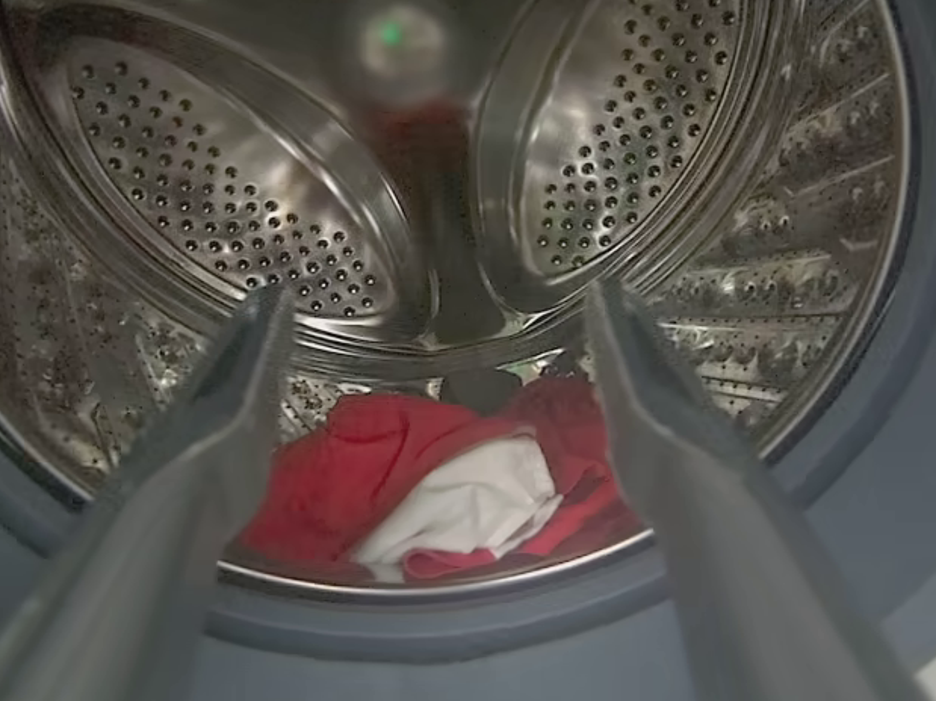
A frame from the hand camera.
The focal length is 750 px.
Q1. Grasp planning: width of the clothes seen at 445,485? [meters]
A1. 0.041m

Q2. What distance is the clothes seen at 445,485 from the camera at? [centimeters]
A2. 35.0cm

